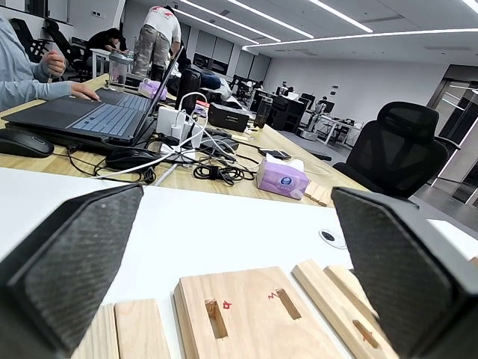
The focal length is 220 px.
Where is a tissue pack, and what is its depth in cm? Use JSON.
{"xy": [279, 177], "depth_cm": 60.1}
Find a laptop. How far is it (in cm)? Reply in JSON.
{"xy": [95, 121], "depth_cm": 60.3}
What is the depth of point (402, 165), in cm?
120.1
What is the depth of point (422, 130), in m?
1.114
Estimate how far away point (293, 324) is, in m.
0.246
